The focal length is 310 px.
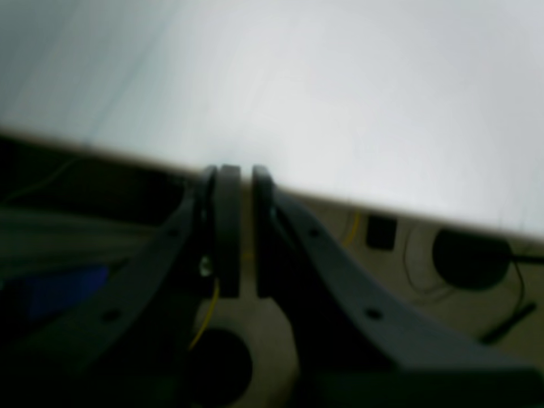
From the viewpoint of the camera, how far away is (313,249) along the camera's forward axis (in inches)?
3.03

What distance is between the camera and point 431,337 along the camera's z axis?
5.4 cm

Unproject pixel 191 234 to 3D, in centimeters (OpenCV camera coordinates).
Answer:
(-2.2, 0.8, 8.3)

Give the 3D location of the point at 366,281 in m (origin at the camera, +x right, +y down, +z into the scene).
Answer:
(0.020, 0.017, 0.068)

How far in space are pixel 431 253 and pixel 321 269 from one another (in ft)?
3.05

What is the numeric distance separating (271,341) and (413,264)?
1.444 feet

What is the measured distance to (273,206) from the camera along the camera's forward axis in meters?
0.10

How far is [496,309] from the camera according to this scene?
910 millimetres

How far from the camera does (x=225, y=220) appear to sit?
3.67 inches

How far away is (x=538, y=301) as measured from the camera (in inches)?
37.81

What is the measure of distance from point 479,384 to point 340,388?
1.7 centimetres

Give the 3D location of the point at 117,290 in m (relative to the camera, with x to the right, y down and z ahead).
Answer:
(-0.032, 0.018, 0.061)

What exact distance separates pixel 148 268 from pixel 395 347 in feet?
0.17

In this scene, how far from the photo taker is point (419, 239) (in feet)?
2.91

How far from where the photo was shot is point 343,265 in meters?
0.07

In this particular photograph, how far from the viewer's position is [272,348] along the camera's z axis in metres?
0.85
